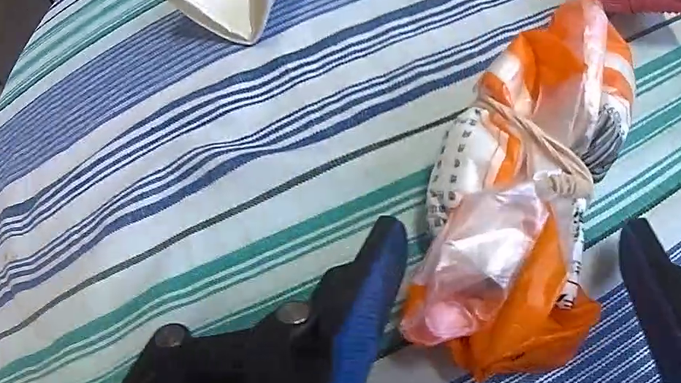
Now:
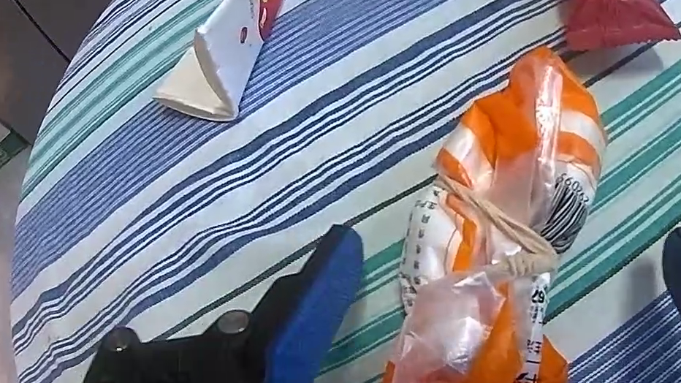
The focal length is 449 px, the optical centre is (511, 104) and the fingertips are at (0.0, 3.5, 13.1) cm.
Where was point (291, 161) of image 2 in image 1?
[307, 87]
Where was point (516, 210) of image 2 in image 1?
[558, 133]
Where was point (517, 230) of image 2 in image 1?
[559, 151]
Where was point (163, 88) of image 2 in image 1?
[177, 5]
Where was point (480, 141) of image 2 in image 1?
[523, 69]
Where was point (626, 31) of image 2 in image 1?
[653, 1]
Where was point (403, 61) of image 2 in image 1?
[431, 6]
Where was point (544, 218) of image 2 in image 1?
[586, 143]
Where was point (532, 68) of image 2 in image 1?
[580, 6]
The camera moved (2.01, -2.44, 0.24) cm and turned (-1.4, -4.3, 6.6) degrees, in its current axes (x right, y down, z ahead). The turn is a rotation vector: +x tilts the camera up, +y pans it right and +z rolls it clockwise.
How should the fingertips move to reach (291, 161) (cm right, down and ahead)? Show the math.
Same point in image 1: (307, 87)
Lens distortion: too large to triangulate
Depth by eye ≈ 15.7 cm
Right of the camera ≈ -8.5 cm
Down from the camera ≈ 2.2 cm
From the fingertips = (right, down, depth) - fingertips = (-8.5, 2.2, 15.7) - (0.0, 3.5, 13.1) = (-8.5, -1.3, 2.6) cm
Between the fingers? no
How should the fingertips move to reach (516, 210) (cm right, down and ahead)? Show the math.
Same point in image 1: (558, 133)
Lens distortion: small
Without the rotation = (558, 133) rotated by (1.4, 4.3, -6.6) degrees = (595, 115)
Shift in y = 115 - 210 = -95 px
Pixels from centre = 115 - 104 = 11 px
Depth = (focal length · move down - pixels from centre · move ahead) / shift = (449 · (-2.44) - 11 · 0.24) / (-95) = (-1095.56 - 2.64) / (-95) = -1098.2 / (-95) = 11.6 cm
Right of the camera = (x - centre x) · depth / focal length = (516 - 511) · 11.6 / 449 = 0.1 cm
Down from the camera = (y - centre y) · depth / focal length = (210 - 104) · 11.6 / 449 = 2.7 cm
From the fingertips = (right, down, depth) - fingertips = (0.1, 2.7, 11.6) - (0.0, 3.5, 13.1) = (0.1, -0.8, -1.5) cm
Between the fingers? maybe
